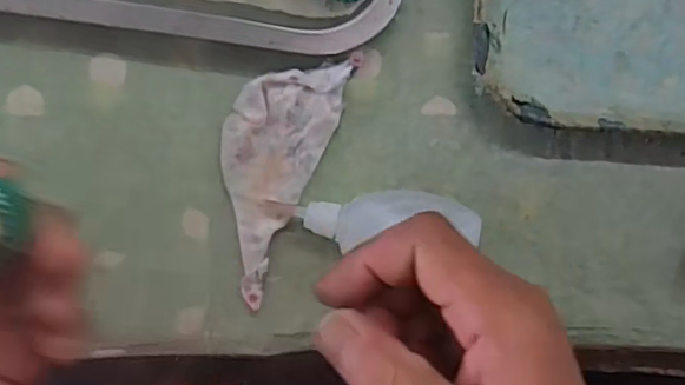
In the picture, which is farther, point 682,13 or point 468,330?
point 682,13

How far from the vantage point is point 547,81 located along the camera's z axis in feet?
1.05

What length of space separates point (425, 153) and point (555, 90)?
7.2 cm

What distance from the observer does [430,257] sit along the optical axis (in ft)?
0.75

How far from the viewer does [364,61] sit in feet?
1.07

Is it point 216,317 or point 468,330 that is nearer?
point 468,330

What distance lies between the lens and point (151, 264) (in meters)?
0.33

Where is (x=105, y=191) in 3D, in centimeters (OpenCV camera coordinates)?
(-11.4, -0.1, 32.9)

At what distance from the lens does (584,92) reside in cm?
31.8

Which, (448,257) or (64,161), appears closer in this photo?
(448,257)

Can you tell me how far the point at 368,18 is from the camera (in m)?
0.31

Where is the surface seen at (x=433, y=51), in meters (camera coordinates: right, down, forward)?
(0.046, -0.071, 0.328)

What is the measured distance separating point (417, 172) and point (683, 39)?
0.490 ft

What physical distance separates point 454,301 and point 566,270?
125mm

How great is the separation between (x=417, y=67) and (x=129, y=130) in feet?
0.48

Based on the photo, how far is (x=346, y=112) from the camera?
327mm

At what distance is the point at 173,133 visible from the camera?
329 mm

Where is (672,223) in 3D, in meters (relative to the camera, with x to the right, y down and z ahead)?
(0.165, 0.015, 0.324)

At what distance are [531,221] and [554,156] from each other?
3.5 centimetres

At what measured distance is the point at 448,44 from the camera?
32.9cm

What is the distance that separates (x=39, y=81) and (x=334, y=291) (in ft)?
0.62
